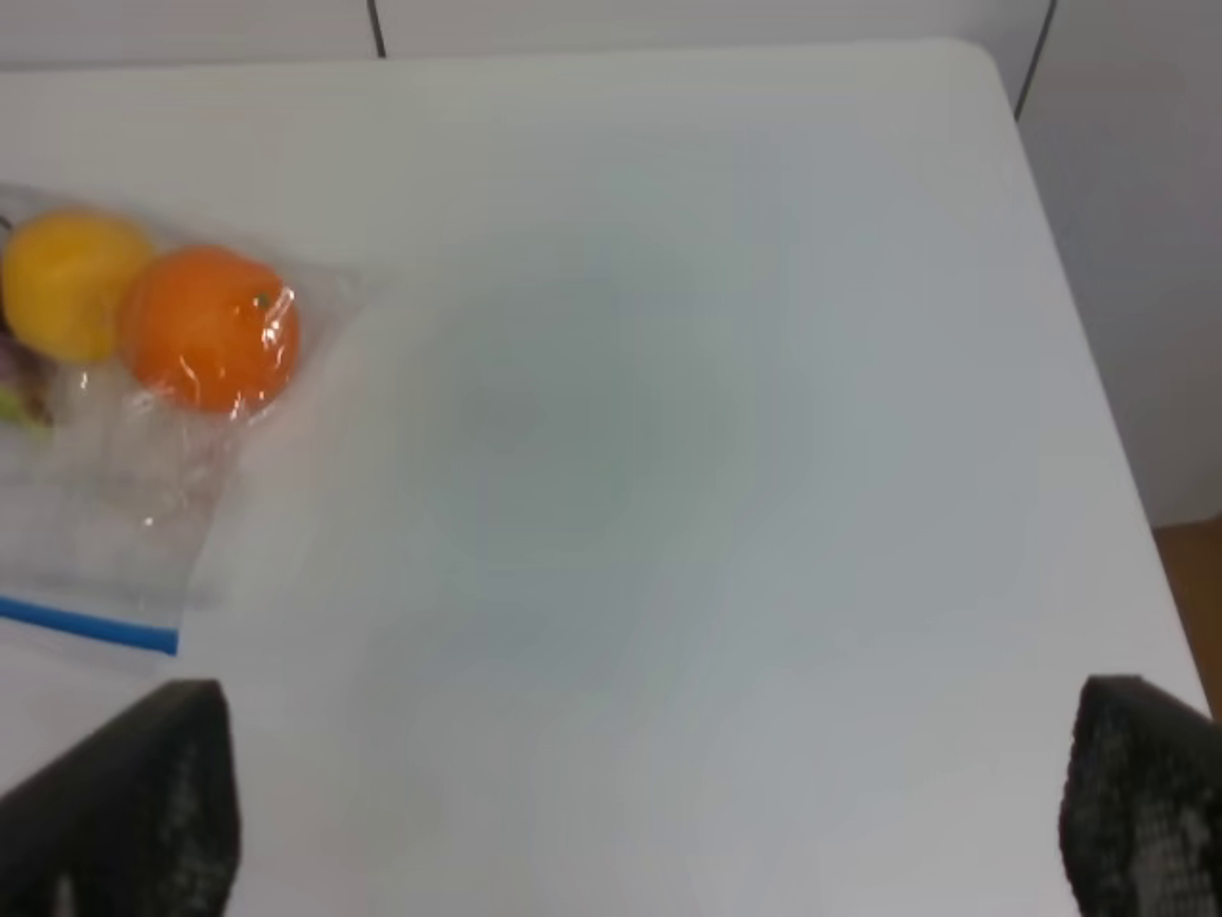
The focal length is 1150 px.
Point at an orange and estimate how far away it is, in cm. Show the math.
Location: (216, 325)
Edge pixels: (183, 402), (242, 257)
Size in pixels = sqrt((242 - 183)^2 + (402 - 257)^2) = 157 px
Actual size: about 7.0 cm
Distance = focal length * actual size / size in pixels = 1150 * 7.0 / 157 = 51.3 cm
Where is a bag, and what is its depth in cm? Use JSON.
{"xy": [115, 497], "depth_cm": 51.8}
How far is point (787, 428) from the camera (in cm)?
53.7
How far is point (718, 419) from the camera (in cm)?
53.9
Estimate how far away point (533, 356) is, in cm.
55.7
